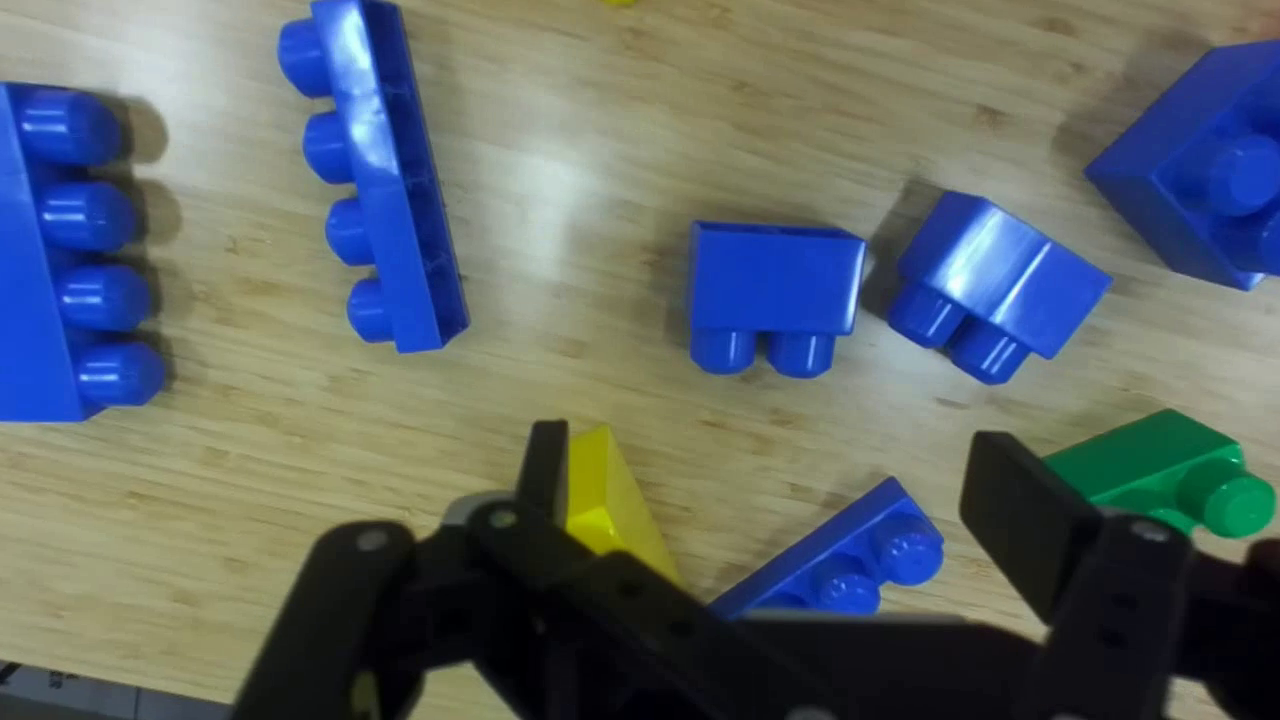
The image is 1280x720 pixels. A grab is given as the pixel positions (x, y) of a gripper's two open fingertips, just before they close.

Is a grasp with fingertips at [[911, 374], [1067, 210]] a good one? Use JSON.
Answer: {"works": true}

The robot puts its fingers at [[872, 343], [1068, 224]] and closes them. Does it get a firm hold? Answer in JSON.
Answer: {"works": true}

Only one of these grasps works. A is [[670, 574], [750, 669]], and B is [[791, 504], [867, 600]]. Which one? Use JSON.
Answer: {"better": "B", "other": "misses"}

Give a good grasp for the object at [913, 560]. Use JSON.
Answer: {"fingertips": [[804, 494], [884, 597]]}

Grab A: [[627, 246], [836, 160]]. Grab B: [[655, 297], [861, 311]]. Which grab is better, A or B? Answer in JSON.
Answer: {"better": "B", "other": "slips"}

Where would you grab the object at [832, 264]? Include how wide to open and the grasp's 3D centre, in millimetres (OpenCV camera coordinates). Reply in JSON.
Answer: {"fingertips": [[658, 288], [862, 299]], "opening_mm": 85, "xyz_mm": [50, -29, 303]}

